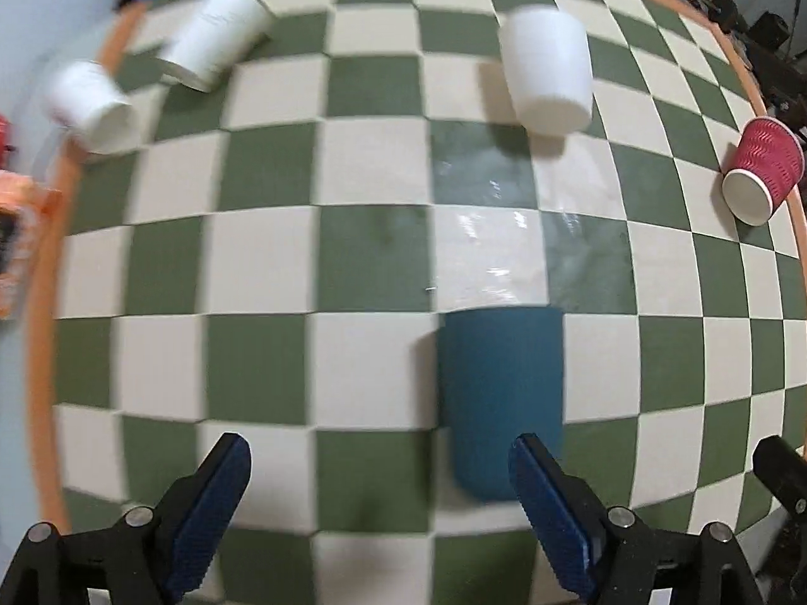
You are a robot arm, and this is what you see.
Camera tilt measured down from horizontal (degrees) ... 81°
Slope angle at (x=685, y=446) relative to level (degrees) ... 0°
